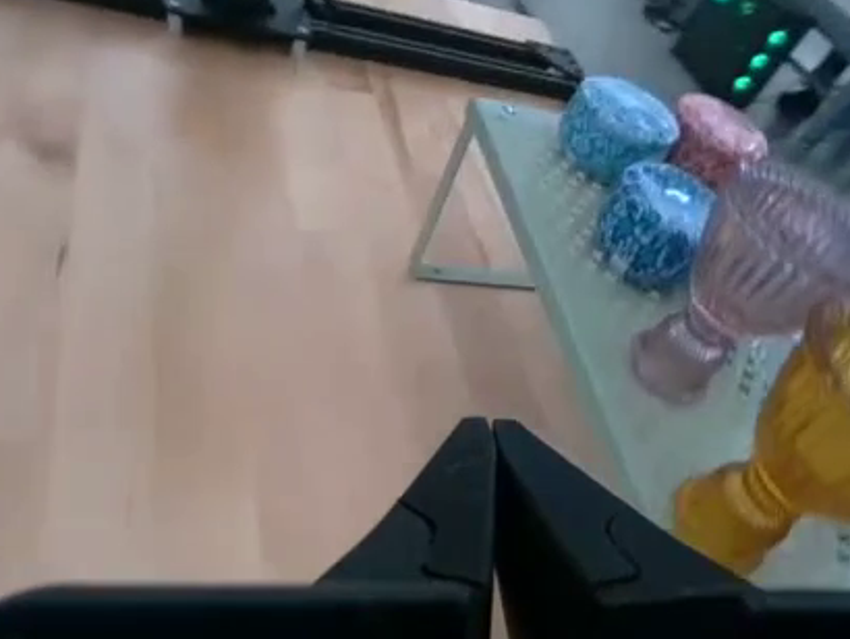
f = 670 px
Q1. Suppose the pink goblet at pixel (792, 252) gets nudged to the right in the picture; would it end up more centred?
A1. no

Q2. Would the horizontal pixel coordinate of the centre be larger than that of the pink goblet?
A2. no

